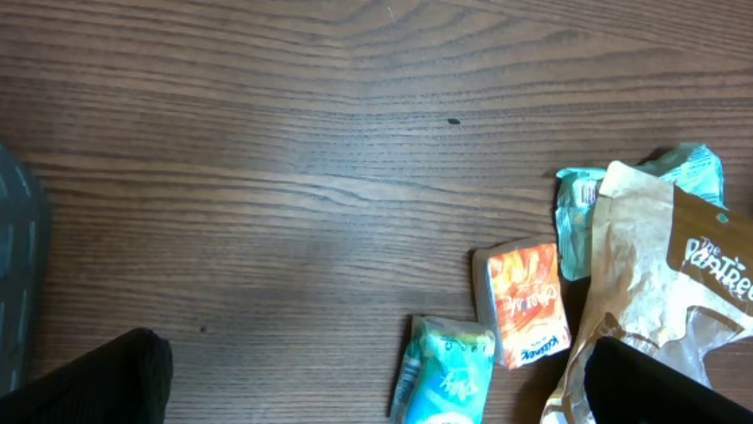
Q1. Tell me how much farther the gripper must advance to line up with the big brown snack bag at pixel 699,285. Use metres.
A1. 0.138 metres.

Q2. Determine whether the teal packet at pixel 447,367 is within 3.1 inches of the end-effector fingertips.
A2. No.

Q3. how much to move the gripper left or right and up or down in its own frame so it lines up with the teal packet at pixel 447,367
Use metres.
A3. Right 0.043 metres, down 0.130 metres.

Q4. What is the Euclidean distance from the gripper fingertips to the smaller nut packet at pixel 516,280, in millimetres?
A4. 204 millimetres.

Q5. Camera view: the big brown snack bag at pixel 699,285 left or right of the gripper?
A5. Right.

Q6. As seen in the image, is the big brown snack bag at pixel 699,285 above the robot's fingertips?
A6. Yes.

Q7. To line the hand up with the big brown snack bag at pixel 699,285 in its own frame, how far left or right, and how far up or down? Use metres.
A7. Right 0.192 metres, down 0.086 metres.

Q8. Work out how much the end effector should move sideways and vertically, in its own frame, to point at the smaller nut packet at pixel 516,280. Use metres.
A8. Right 0.089 metres, down 0.095 metres.

